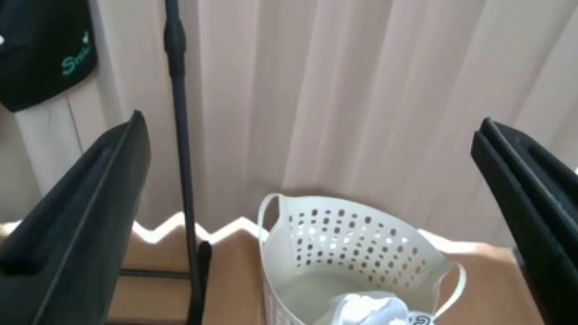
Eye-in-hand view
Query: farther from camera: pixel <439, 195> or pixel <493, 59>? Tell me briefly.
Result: I think pixel <439, 195>.
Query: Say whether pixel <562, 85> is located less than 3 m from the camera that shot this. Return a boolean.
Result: True
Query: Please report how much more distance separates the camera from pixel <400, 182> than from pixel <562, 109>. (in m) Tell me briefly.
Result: by 0.183 m
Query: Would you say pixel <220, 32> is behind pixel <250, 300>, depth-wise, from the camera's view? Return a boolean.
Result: False
